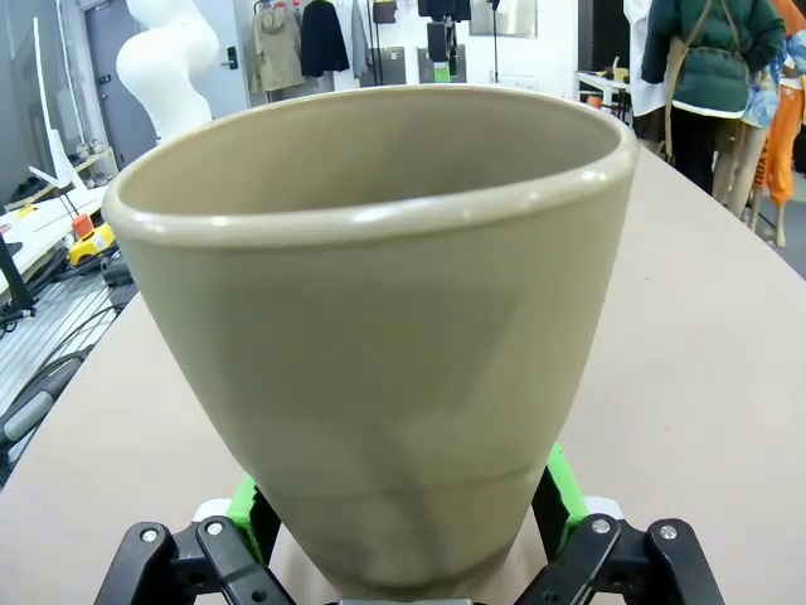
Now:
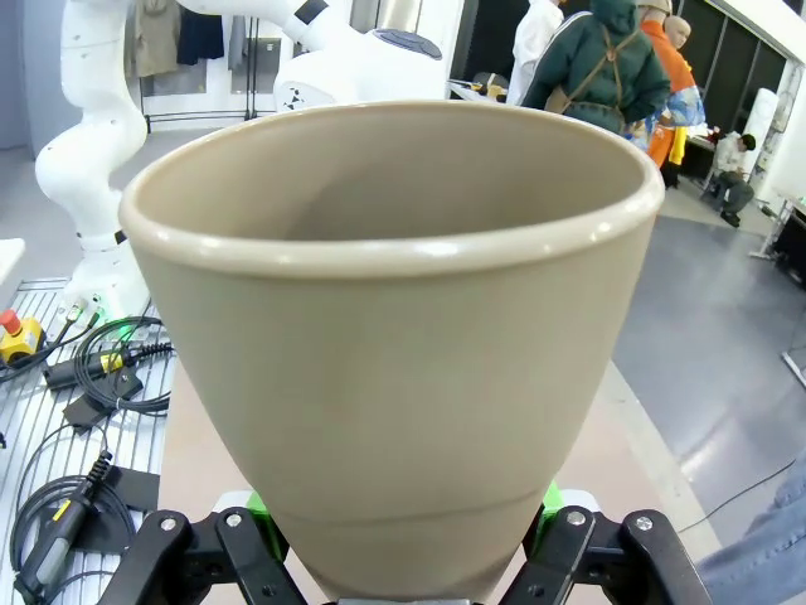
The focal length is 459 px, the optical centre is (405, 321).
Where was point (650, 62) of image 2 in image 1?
[758, 0]
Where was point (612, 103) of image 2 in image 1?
[731, 48]
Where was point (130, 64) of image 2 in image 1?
[255, 80]
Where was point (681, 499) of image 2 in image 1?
out of view
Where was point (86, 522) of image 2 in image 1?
hidden
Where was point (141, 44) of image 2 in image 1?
[264, 60]
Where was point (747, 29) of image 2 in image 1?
out of view
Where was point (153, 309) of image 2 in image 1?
hidden
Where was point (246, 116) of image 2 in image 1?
hidden
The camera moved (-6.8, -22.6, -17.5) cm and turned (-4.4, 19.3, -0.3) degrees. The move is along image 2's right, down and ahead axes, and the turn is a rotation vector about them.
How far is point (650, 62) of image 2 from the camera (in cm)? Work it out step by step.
In image 1: (758, 0)
Lens distortion: too large to triangulate
Estimated depth: about 147.8 cm
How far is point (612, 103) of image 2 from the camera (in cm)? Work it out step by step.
In image 1: (731, 48)
Lens distortion: too large to triangulate
Estimated depth: about 160.3 cm
